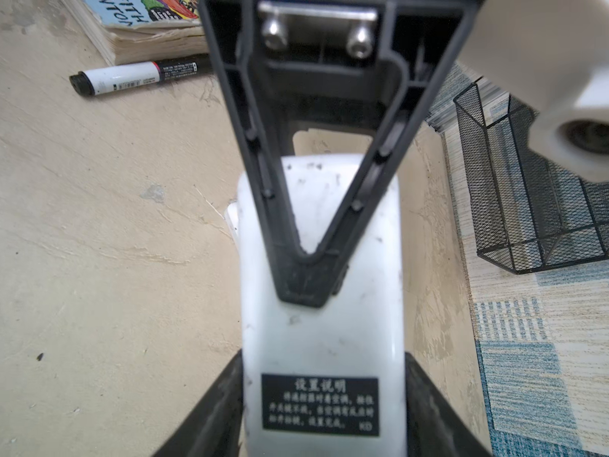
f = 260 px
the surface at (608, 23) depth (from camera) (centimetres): 6.0
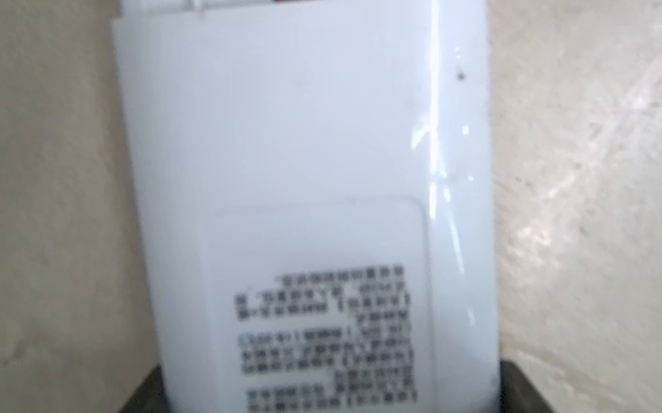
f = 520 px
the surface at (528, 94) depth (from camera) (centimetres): 8.3
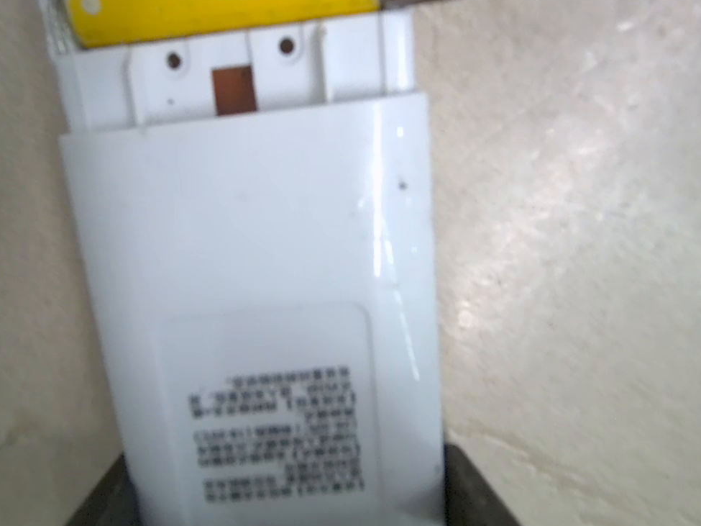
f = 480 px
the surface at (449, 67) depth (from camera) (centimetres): 7.1
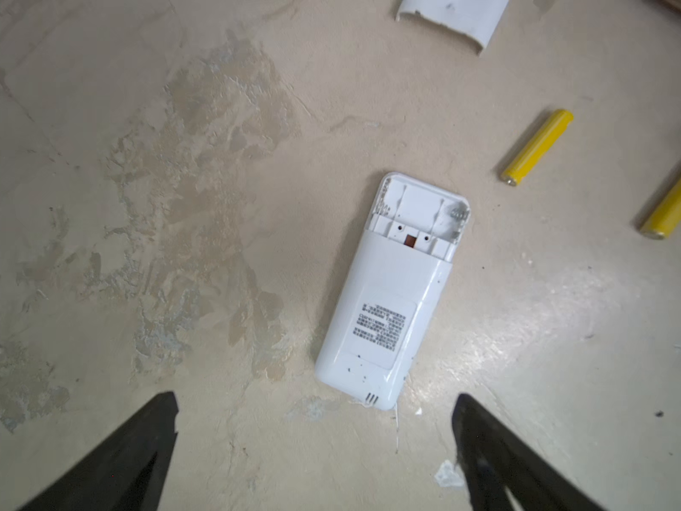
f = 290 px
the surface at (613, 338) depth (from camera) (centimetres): 18.3
